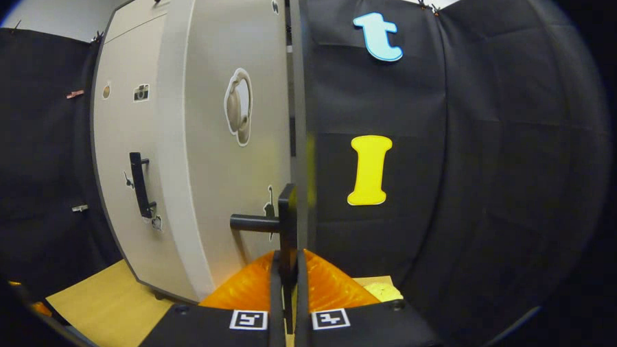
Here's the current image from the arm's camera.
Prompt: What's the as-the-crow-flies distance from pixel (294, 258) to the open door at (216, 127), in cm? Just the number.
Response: 9.5

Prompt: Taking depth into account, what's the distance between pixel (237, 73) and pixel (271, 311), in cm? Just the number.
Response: 14.9

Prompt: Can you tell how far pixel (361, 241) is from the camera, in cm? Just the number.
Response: 92.3

